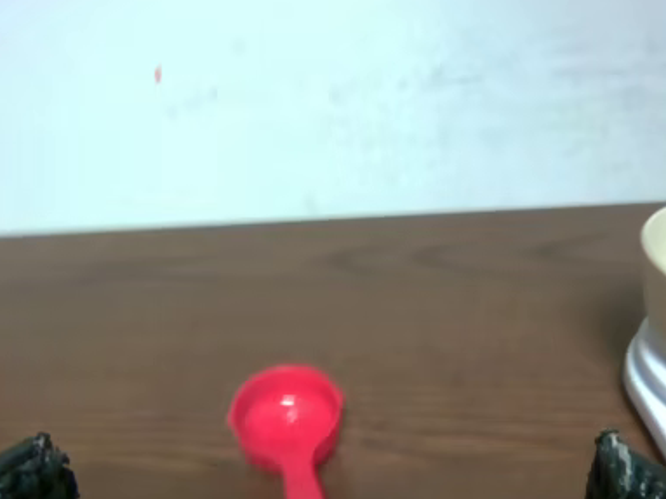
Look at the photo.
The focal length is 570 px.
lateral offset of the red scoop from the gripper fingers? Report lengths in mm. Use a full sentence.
The lateral shift required before the jaws line up with the red scoop is 27 millimetres left.
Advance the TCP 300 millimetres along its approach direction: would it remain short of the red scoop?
Nope
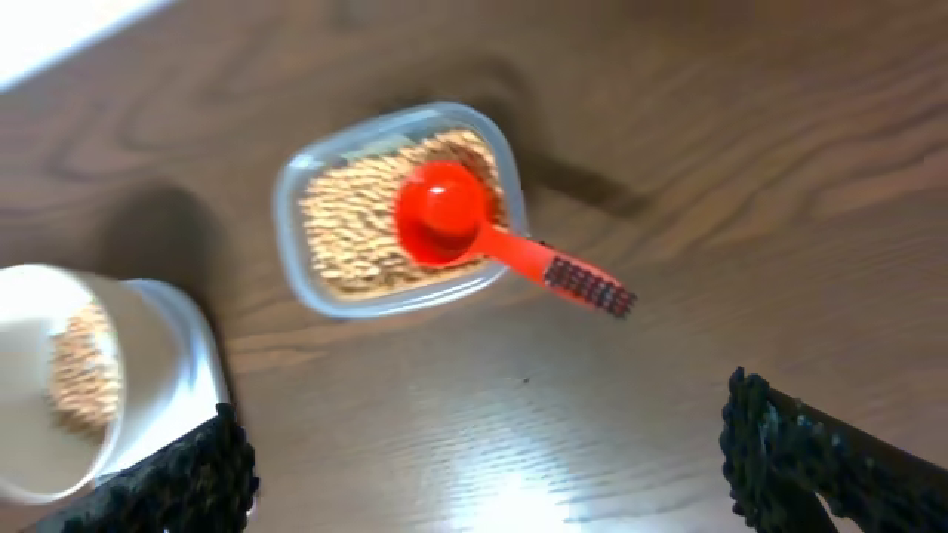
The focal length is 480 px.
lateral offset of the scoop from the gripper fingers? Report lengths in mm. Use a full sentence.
The lateral shift required before the jaws line up with the scoop is 16 millimetres left.
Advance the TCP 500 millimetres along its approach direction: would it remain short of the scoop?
Nope
